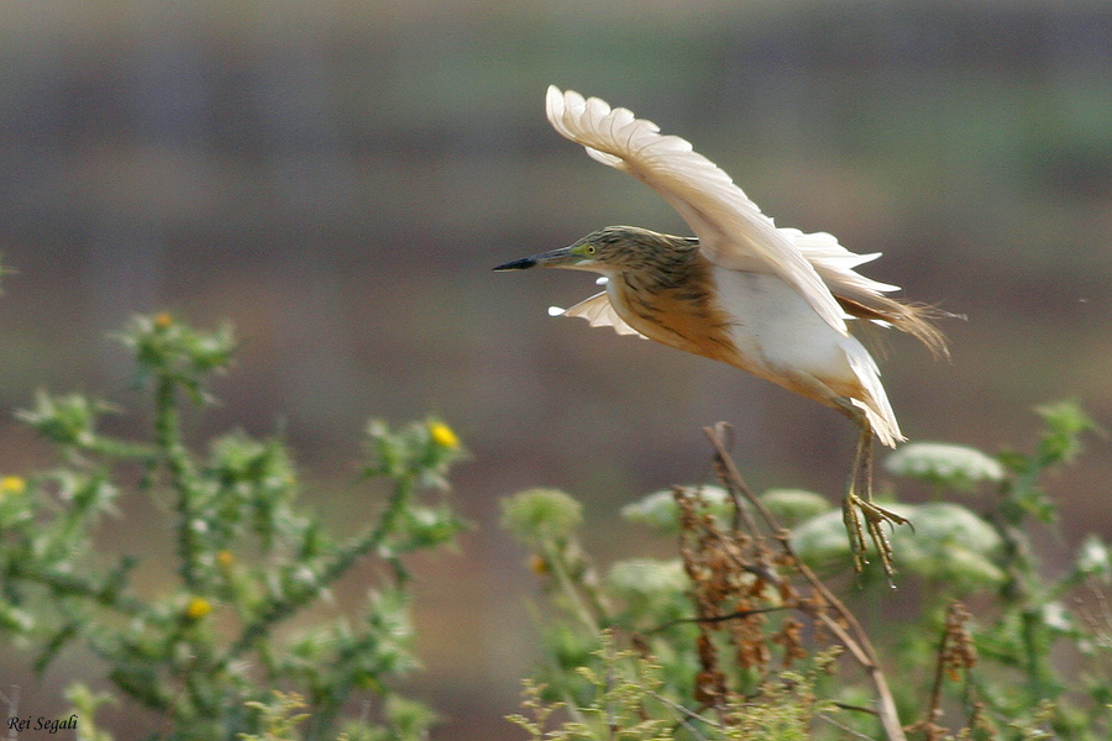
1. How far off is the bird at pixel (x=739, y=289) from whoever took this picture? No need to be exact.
51 inches
